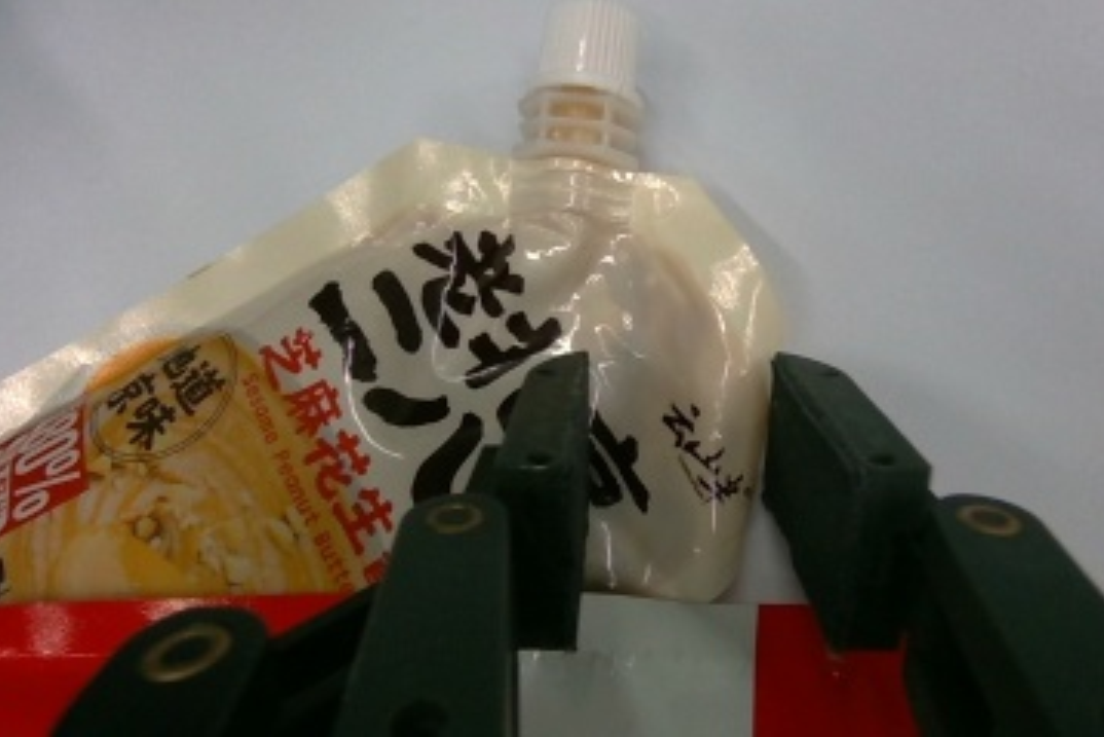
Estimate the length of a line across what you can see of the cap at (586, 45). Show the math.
True span ≈ 1.6 cm
Endpoints: (544, 39), (636, 53)
Apparent span = √((636 - 544)² + (53 - 39)²) = 93 px
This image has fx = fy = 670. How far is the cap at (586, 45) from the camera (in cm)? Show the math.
Depth = focal length · true span / apparent span = 670 · 1.6 / 93 = 11.5 cm
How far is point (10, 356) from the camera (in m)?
0.129
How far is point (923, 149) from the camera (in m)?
0.121
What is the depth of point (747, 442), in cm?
10.5
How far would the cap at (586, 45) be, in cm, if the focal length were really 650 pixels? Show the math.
Depth = focal length · true span / apparent span = 650 · 1.6 / 93 = 11.2 cm
